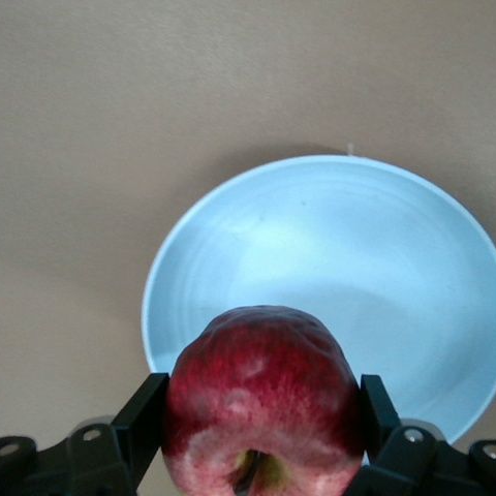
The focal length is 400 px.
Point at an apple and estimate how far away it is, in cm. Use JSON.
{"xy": [261, 410], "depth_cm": 12.0}
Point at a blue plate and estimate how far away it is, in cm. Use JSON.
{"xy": [346, 240], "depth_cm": 22.2}
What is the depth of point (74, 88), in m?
0.209
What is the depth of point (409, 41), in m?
0.195
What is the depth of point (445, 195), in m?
0.194
